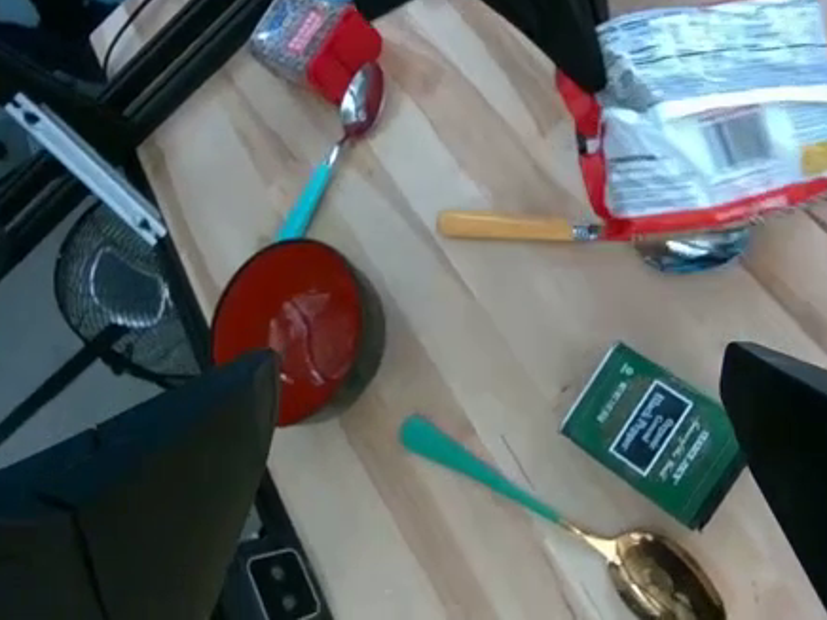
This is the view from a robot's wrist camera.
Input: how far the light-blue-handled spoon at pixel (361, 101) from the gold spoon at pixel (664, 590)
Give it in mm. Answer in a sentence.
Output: I get 366 mm.
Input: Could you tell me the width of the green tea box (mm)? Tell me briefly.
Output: Close to 55 mm.
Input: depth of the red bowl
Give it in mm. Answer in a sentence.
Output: I'd say 400 mm.
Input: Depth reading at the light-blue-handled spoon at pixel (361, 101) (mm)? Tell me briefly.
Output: Roughly 459 mm.
